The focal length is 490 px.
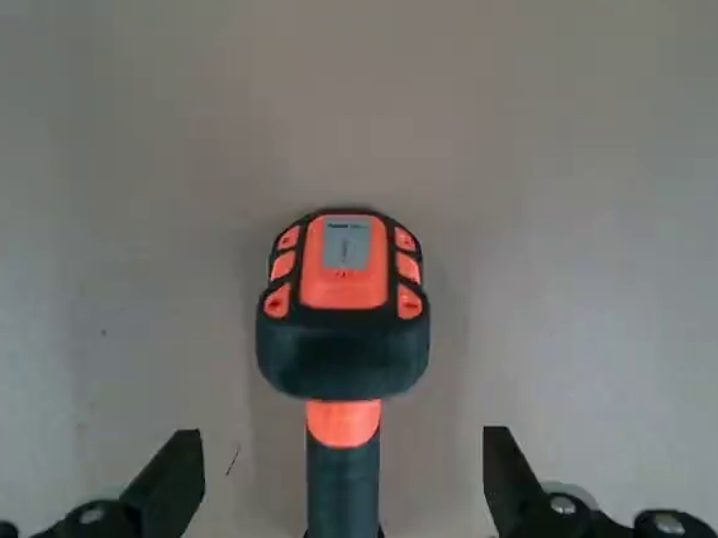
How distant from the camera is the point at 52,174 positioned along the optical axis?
9.87 inches

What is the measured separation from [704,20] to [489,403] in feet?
0.739

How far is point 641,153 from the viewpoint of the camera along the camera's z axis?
248mm

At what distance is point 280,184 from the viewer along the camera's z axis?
9.87 inches

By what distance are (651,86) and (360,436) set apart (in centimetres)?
22.3

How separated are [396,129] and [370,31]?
0.050m

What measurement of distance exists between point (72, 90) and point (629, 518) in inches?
14.90

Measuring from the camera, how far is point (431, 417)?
0.268 m

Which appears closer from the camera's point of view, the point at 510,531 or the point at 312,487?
the point at 510,531

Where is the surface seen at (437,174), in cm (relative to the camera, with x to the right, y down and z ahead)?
(4.0, -4.9, 25.0)

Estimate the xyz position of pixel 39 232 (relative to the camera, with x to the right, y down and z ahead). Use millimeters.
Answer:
(-164, -19, 255)

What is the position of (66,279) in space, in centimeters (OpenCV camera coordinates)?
(-15.2, 0.5, 25.9)

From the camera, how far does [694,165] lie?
0.814 ft

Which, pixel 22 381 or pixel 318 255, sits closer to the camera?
pixel 318 255

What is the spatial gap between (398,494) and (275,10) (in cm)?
26.3

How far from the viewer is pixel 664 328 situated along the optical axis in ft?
0.855

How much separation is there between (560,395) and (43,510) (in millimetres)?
292

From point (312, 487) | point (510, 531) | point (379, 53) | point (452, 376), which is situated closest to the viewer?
point (510, 531)

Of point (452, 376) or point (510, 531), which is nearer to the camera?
point (510, 531)

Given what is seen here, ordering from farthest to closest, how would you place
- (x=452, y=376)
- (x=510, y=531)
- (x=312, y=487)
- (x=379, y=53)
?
(x=452, y=376)
(x=379, y=53)
(x=312, y=487)
(x=510, y=531)

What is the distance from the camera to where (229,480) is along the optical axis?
274 mm

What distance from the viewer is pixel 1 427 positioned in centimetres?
27.0

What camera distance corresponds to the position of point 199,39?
0.241 meters
